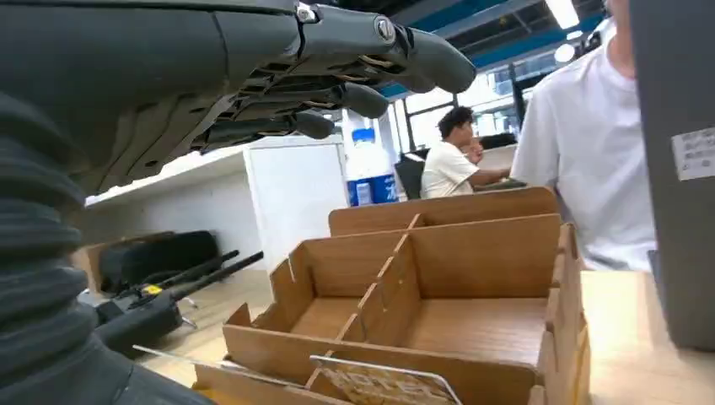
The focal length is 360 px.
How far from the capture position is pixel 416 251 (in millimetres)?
265

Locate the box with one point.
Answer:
(472,278)

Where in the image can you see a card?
(384, 384)
